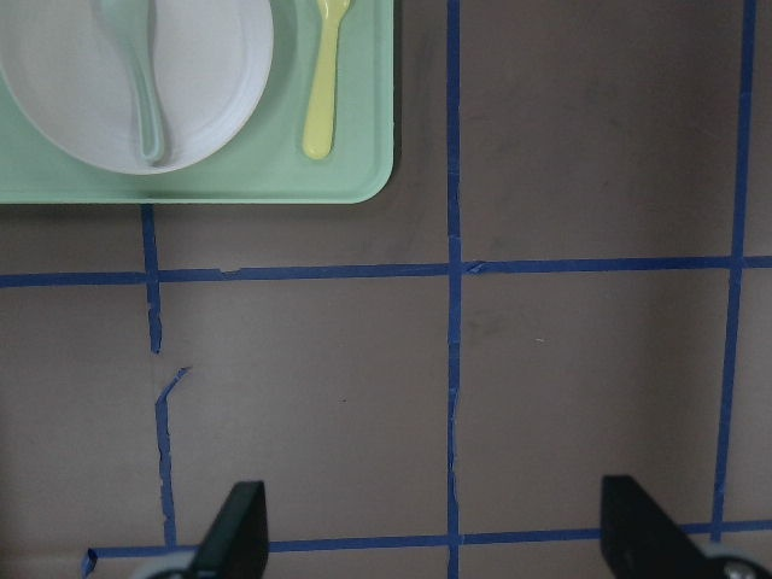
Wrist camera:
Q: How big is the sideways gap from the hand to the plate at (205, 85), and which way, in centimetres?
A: Left by 15.4 centimetres.
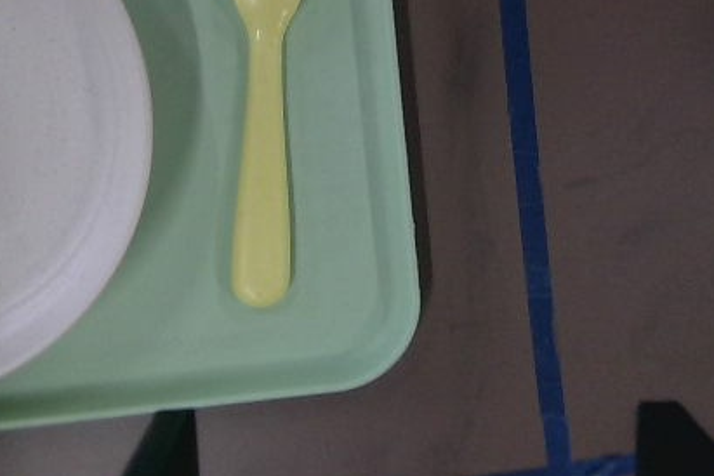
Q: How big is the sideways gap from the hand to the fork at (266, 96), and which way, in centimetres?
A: Left by 4.5 centimetres.
